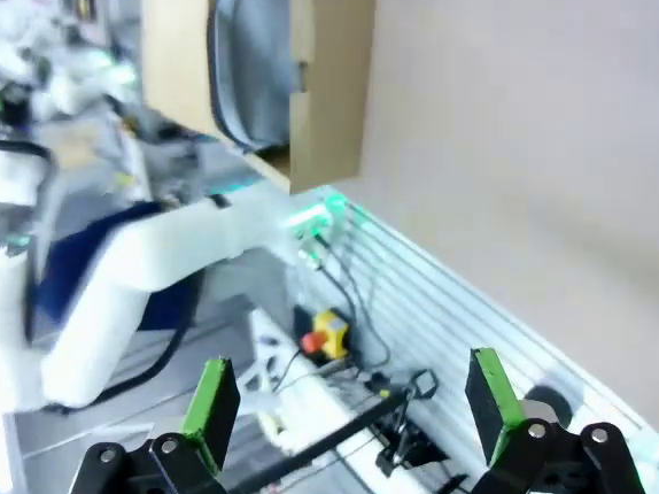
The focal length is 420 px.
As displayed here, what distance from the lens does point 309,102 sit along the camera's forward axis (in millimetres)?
355

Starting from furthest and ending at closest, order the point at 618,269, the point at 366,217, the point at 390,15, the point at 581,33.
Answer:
1. the point at 366,217
2. the point at 390,15
3. the point at 618,269
4. the point at 581,33

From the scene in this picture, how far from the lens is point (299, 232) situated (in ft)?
2.492

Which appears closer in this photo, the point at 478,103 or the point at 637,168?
the point at 637,168

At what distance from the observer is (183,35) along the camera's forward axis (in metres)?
0.471

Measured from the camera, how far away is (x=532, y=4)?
22.3cm

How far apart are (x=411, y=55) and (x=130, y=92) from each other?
1.934 meters

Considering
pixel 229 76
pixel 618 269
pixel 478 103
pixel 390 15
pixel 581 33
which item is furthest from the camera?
pixel 229 76

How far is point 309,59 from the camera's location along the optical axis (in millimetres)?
327

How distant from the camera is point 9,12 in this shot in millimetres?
2412

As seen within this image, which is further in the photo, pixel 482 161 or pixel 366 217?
pixel 366 217

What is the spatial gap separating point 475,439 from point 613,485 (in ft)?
2.176

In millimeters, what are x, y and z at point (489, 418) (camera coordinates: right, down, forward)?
(46, 49, 107)

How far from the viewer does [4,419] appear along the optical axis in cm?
220.1

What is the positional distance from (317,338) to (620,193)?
0.691m

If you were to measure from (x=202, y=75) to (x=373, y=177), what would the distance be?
0.255 m

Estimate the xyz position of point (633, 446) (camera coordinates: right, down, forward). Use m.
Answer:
(0.363, 0.234, 0.363)

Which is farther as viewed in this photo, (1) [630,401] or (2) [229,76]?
(2) [229,76]

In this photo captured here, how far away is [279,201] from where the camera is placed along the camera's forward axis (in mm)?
734

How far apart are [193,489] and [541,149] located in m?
0.285

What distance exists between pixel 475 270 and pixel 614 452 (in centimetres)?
28.5

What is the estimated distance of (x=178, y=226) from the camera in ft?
2.072

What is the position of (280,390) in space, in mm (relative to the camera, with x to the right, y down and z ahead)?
(-126, 370, 1035)
